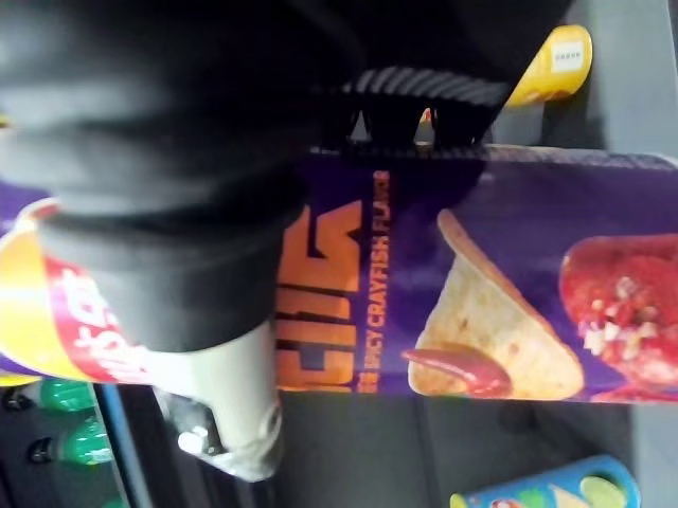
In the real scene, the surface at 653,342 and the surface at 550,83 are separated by 282 millimetres, point to point.
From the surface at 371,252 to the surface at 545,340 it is 48 millimetres.
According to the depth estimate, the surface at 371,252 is 75 millimetres from the camera.
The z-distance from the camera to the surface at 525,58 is 65 millimetres.
